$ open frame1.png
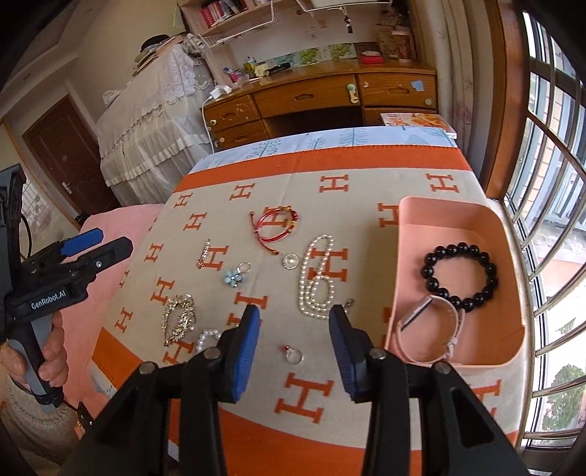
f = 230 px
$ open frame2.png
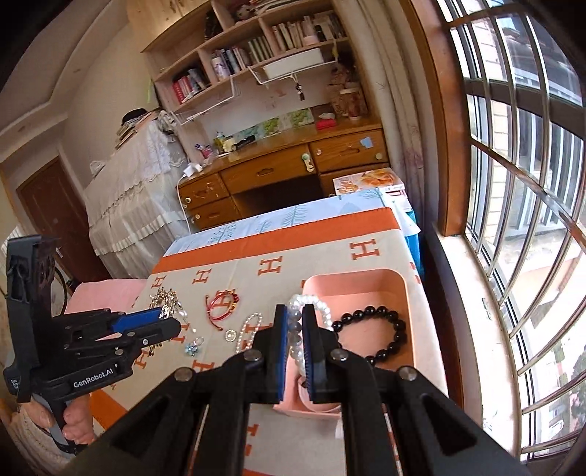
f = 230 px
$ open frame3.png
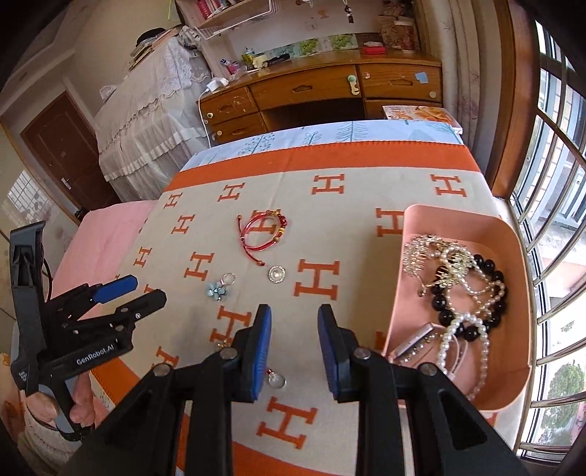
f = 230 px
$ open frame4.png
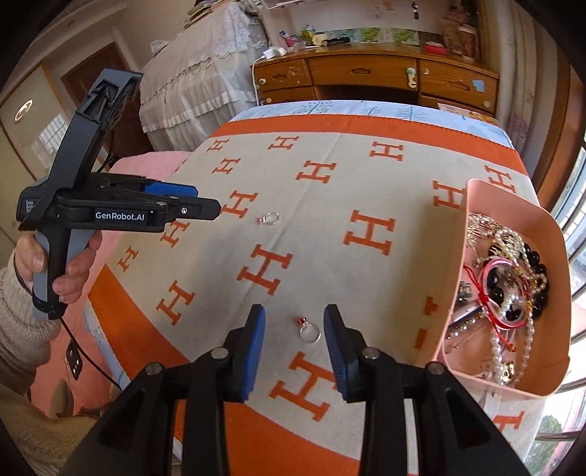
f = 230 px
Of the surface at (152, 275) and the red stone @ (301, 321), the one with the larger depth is the surface at (152, 275).
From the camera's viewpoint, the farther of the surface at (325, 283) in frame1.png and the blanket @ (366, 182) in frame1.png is the blanket @ (366, 182) in frame1.png.
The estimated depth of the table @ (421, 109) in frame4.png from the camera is 33.0 cm.
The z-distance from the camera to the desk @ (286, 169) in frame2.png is 101.8 cm.
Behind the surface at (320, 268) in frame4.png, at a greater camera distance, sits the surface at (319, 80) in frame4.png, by 62.0 cm.
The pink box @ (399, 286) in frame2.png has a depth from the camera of 25.8 cm.
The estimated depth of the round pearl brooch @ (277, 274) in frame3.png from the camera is 25.2 cm.
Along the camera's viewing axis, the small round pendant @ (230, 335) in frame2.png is 32.3 cm out.
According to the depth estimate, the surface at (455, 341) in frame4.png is 12.7 cm from the camera.
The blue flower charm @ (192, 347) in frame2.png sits 31.4 cm from the camera.
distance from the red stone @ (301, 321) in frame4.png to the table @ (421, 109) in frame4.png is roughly 45.2 cm
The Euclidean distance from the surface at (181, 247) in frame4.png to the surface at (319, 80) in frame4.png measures 101.0 cm.
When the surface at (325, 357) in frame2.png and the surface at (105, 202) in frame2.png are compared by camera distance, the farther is the surface at (105, 202) in frame2.png.
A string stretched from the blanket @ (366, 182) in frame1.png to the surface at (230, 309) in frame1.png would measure 26.6 cm.
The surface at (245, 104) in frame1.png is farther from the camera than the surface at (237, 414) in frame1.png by 73.8 cm.
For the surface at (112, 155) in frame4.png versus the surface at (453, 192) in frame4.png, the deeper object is the surface at (112, 155) in frame4.png.
